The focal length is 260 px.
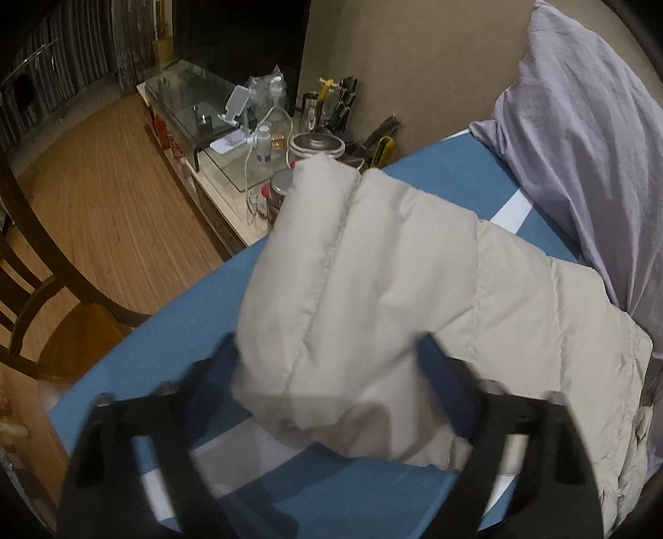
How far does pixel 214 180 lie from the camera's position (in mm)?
628

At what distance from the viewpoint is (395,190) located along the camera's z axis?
13.7 centimetres

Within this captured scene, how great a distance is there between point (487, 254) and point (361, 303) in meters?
0.100

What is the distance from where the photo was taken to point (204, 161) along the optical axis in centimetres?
65.2

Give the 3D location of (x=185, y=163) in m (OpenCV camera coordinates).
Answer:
(-0.527, -0.394, 0.761)

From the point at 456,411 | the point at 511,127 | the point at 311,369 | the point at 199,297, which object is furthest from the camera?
the point at 511,127

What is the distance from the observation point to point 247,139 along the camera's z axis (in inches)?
21.88

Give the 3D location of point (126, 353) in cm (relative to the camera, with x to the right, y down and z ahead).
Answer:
(-11.0, 4.4, 10.0)

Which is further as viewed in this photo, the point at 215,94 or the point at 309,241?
the point at 215,94

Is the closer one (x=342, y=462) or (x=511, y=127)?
(x=342, y=462)

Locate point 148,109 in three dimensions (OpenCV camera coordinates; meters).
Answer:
(-1.038, -0.928, 0.950)

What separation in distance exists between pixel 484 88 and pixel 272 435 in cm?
57.7

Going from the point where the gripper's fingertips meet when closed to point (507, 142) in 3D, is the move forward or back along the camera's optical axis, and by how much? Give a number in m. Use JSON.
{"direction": "forward", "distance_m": 0.103}

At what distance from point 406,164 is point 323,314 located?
6.64 inches

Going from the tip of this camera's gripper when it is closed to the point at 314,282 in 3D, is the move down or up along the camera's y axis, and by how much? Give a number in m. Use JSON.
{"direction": "up", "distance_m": 0.030}

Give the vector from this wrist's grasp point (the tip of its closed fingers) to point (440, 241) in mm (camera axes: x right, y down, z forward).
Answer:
(61, -52, 1)

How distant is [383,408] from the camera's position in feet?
0.302

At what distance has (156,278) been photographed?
818mm

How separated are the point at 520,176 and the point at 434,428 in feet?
0.975

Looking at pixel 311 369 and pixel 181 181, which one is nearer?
pixel 311 369

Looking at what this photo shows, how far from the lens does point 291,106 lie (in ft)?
1.745

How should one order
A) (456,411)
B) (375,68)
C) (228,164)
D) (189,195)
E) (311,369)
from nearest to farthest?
(456,411)
(311,369)
(375,68)
(228,164)
(189,195)

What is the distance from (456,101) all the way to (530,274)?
1.453 ft

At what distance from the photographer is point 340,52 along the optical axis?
1.607ft

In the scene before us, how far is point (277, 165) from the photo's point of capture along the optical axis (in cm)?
57.8

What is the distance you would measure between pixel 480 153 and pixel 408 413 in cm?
30.1

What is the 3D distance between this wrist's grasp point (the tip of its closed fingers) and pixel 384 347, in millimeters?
37
